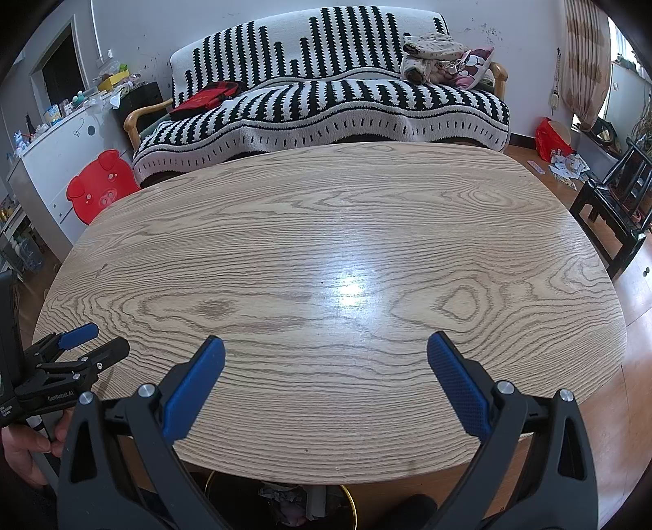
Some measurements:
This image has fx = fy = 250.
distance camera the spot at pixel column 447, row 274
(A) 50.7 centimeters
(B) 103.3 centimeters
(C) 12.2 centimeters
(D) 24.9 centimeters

D

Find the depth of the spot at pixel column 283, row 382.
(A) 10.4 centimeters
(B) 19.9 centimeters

B

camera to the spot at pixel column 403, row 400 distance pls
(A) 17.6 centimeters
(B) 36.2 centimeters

A

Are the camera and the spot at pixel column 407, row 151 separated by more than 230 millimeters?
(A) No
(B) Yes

B

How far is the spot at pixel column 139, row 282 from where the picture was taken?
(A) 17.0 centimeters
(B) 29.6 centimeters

B

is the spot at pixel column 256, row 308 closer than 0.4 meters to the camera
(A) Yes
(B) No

A

